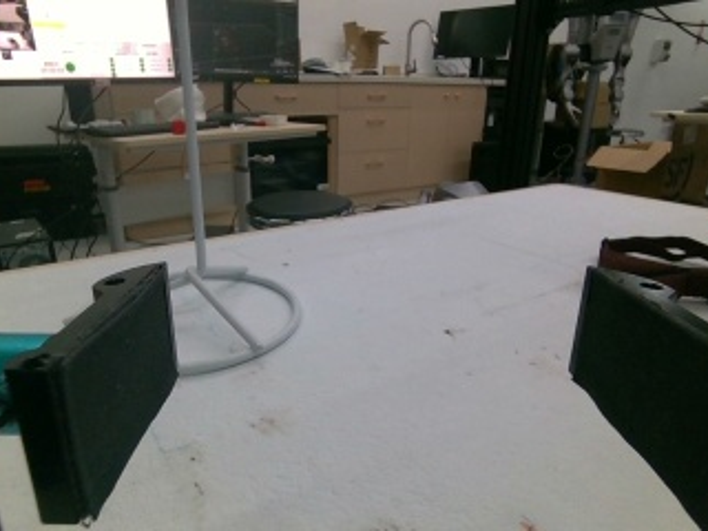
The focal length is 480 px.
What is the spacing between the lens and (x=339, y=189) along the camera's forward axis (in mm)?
3097

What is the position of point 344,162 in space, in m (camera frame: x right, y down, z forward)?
(-0.068, -0.650, 3.040)

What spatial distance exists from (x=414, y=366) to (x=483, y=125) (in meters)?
3.602

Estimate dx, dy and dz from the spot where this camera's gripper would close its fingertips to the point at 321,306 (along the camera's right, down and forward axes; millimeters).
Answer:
(-24, 20, 203)

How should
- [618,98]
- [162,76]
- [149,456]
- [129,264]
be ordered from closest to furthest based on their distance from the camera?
[149,456] → [129,264] → [162,76] → [618,98]

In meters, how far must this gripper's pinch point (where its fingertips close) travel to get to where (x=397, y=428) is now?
0.112

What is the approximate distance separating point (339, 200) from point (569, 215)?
94.3 centimetres

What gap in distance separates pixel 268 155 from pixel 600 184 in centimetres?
171.4

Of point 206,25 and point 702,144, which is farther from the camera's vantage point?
point 702,144

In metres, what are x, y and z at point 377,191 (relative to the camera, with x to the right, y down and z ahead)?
(0.151, -0.500, 3.266)

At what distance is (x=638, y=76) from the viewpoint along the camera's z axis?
4035 mm

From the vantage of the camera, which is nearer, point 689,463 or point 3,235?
point 689,463

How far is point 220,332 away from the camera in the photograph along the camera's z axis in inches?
10.93

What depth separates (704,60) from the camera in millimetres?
3770

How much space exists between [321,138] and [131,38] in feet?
5.007

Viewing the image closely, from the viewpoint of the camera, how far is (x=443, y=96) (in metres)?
3.280

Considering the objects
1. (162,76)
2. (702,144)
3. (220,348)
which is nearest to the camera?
(220,348)

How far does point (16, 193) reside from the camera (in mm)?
2262

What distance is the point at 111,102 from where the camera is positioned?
7.292 ft

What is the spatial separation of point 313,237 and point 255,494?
1.011ft

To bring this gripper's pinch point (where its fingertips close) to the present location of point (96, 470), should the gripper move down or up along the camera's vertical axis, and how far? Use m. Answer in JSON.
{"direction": "down", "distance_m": 0.021}

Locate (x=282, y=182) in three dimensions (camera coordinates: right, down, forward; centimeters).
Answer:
(-44.6, -51.0, 293.7)

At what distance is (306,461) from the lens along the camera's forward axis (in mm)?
186

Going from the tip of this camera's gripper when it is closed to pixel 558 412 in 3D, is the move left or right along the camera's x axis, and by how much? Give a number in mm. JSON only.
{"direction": "right", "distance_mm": 89}

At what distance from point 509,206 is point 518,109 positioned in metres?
1.074

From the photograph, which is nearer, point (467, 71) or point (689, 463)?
point (689, 463)

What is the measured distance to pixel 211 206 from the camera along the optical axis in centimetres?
205.6
